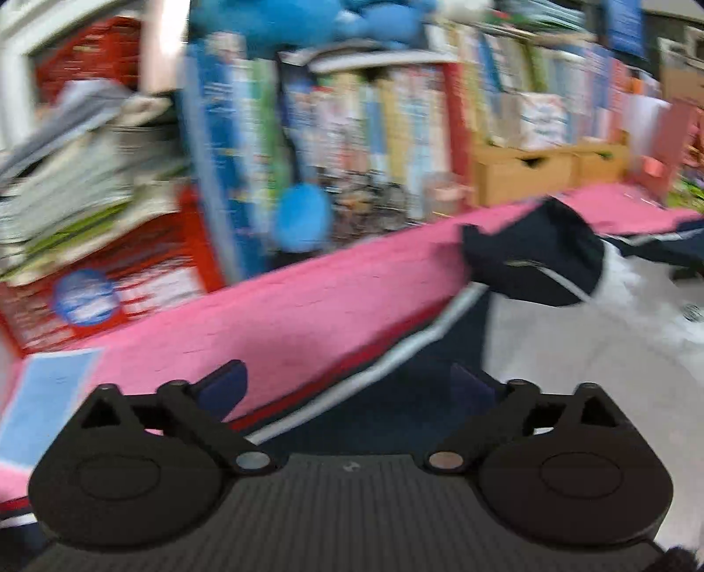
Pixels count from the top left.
Q: What distance is the red crate at (83, 298) from the camera at?
(A) 68.2 cm
(B) 104.3 cm
(C) 29.1 cm
(D) 44.6 cm
A: C
Q: Is the spot at pixel (284, 175) set back farther from the camera than the spot at pixel (342, 382)?
(A) No
(B) Yes
A: B
Q: How far is the spot at pixel (172, 388) from me, looking through this camera?
(A) 2.7 cm
(B) 8.7 cm
(C) 4.8 cm
(D) 15.5 cm
A: B
Q: Is it the spot at pixel (406, 357) or the spot at pixel (274, 140) that's farther from the camera?
(A) the spot at pixel (274, 140)
(B) the spot at pixel (406, 357)
A: A
